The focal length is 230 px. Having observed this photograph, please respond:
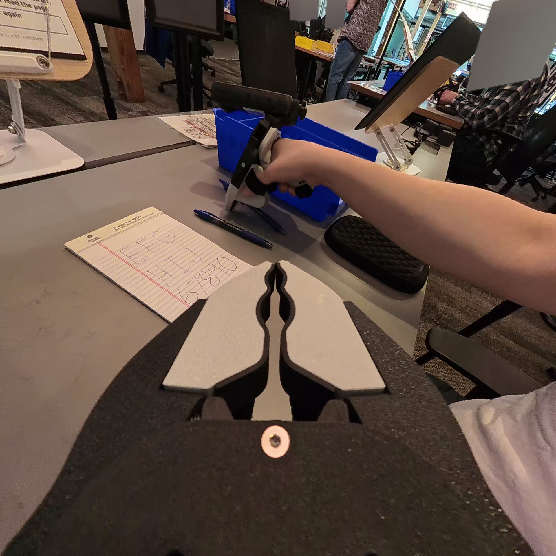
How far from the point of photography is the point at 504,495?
0.666 ft

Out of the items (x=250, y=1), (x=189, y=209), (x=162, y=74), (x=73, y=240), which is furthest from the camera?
(x=162, y=74)

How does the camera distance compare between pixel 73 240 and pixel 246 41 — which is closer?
pixel 73 240

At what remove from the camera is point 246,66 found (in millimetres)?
1016

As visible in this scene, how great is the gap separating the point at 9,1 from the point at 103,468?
49.4cm

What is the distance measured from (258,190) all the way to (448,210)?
24.6cm

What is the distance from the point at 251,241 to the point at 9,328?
0.909 feet

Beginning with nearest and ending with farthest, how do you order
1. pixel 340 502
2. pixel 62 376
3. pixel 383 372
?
pixel 340 502, pixel 383 372, pixel 62 376

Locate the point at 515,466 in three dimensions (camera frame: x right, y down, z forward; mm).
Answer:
(214, 169, 210)

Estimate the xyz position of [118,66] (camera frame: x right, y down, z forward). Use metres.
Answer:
(-1.559, -2.058, 2.273)

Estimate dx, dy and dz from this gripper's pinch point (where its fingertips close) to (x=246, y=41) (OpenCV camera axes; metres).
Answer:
(-0.133, -0.990, 0.839)

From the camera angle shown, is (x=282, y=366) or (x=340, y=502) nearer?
(x=340, y=502)

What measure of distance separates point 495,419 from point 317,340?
31.5cm

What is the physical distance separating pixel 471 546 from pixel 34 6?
0.548 meters

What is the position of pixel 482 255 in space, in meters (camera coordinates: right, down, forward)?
(0.232, -0.026, 0.265)

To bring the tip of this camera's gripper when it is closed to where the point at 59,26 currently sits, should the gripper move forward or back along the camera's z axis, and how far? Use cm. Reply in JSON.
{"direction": "forward", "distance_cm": 15.6}

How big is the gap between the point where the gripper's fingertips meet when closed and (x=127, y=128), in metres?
0.613

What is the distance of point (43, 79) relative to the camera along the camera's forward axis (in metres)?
0.306

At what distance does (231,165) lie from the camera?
49.1cm

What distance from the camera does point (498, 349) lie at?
1.330 meters

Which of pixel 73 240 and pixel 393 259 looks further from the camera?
pixel 393 259

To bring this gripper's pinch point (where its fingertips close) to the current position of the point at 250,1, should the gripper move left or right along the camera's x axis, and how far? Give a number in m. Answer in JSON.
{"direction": "left", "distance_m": 0.111}

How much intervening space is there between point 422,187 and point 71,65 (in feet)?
1.617

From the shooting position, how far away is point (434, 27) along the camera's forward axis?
4.444 metres

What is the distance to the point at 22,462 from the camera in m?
0.161

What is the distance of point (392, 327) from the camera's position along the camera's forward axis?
0.319m

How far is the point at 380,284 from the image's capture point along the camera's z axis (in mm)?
372
